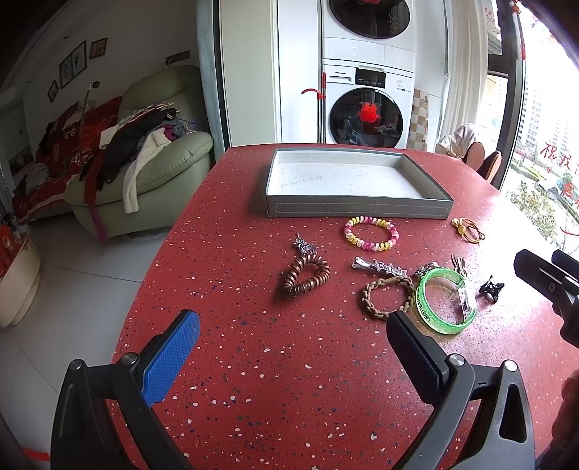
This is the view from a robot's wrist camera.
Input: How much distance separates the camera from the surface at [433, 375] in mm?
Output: 59 mm.
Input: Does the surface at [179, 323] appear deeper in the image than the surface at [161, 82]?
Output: Nope.
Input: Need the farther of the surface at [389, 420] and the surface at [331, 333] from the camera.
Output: The surface at [331, 333].
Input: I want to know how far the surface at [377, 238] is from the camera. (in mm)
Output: 272 mm.
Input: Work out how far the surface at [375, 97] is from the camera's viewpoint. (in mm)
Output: 1091 mm.
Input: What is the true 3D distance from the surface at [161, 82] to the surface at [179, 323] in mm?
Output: 1765 mm.
